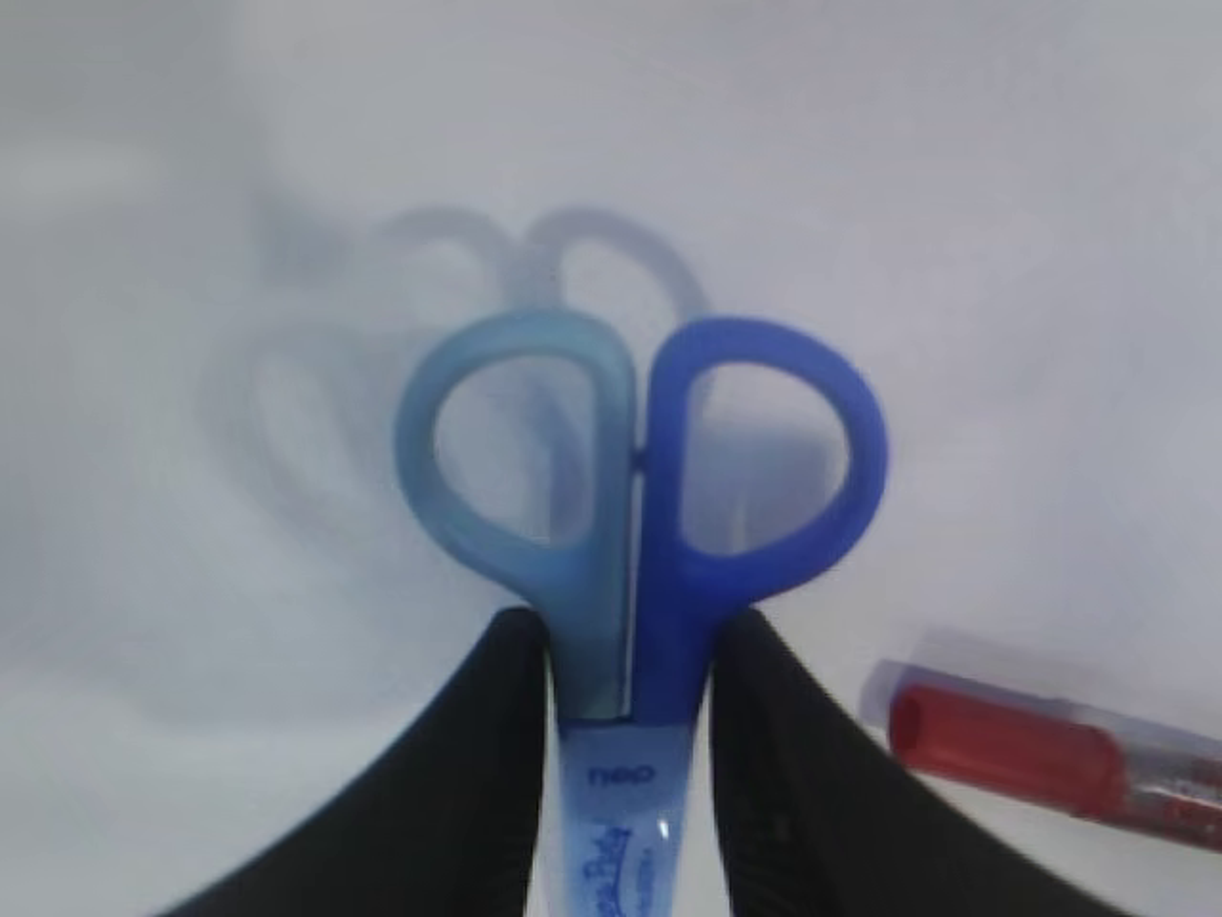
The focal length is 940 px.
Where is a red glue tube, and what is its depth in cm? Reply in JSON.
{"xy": [1075, 768], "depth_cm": 14.0}
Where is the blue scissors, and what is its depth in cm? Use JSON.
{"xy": [631, 654], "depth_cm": 12.1}
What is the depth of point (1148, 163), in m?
0.132
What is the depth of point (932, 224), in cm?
13.2
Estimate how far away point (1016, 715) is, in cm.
14.2
